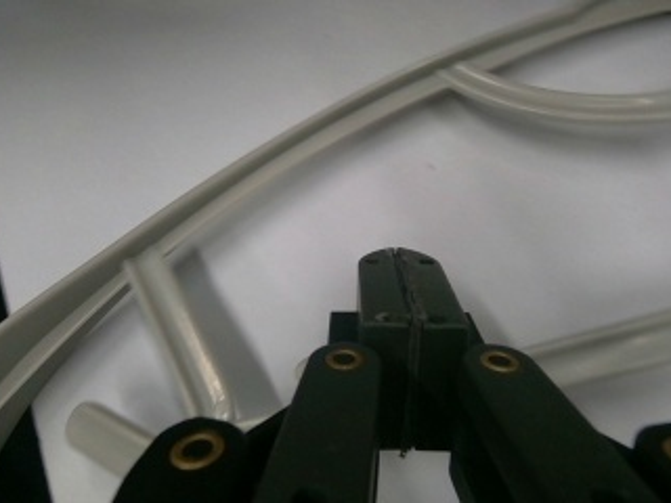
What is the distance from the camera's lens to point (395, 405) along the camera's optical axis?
7.7 centimetres

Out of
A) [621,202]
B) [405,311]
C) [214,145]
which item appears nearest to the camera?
[405,311]

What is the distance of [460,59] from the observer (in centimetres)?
15.0

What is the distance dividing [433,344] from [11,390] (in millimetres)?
103

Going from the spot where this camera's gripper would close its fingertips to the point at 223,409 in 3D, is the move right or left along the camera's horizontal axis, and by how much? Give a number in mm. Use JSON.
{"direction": "left", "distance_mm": 36}

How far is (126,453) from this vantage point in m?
0.094

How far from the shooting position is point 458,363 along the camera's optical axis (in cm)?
7.4

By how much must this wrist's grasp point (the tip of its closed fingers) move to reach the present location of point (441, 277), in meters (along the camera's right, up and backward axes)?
(0.009, 0.001, 0.023)

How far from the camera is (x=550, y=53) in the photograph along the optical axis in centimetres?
15.0

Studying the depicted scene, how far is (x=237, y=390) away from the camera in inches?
4.18

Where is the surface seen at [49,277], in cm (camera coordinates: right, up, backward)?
(-9.0, -0.8, -14.5)

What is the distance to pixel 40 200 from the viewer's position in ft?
0.507

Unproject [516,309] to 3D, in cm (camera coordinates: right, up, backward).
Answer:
(5.0, -1.6, -12.5)

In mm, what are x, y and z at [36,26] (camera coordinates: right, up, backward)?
(-115, 87, -178)

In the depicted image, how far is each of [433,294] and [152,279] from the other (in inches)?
2.89

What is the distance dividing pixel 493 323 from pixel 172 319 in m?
0.081

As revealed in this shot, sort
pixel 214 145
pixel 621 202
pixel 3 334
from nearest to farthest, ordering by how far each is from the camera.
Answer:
pixel 3 334 → pixel 621 202 → pixel 214 145

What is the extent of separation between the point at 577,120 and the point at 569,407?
109 mm

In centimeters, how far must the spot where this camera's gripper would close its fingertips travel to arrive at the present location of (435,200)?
3.8

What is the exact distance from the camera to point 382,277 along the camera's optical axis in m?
0.090

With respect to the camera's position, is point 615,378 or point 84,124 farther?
point 84,124

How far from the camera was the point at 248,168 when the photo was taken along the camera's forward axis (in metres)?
0.144

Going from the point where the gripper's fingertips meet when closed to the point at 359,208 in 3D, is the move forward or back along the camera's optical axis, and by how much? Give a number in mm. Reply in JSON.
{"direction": "forward", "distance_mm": 28}

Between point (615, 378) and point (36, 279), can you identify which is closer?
point (615, 378)

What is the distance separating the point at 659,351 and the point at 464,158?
7.5 centimetres

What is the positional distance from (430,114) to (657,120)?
6.9 cm

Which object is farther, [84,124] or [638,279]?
[84,124]
